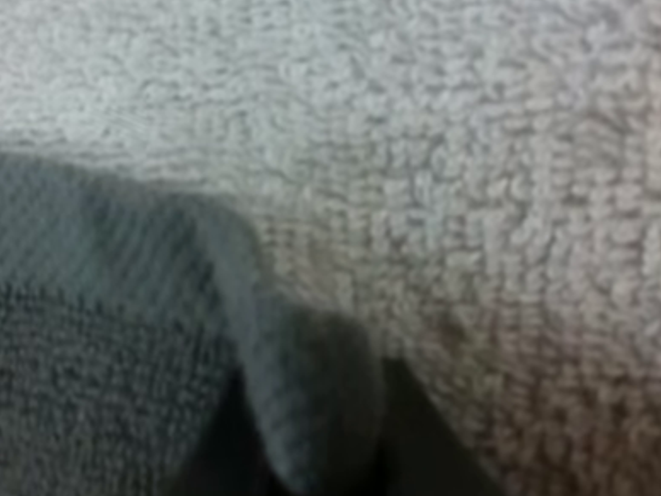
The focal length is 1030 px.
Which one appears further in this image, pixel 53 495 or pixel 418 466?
pixel 53 495

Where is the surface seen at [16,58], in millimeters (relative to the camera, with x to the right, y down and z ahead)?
(-42, -26, 138)

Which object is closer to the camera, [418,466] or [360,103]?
[418,466]

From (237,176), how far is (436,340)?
0.101 ft

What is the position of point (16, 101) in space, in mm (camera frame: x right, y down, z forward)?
(-43, -20, 139)

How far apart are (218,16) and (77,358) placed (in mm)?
49

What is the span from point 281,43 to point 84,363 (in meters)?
0.050

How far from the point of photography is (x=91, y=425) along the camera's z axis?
0.446ft

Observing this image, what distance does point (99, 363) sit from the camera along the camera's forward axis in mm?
134

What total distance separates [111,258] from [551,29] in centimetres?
6.1

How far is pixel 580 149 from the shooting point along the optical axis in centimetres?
10.7

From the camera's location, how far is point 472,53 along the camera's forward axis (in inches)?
4.33

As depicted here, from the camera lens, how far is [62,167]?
0.134 metres

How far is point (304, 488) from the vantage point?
0.087 metres

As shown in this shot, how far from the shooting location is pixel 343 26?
0.116 meters

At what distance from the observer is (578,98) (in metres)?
0.106

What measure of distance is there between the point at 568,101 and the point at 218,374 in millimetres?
52

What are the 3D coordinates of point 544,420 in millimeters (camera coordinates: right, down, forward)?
(23, 18, 114)

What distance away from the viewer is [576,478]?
113mm

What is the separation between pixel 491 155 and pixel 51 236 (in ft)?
0.194

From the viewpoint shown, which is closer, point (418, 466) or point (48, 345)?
point (418, 466)
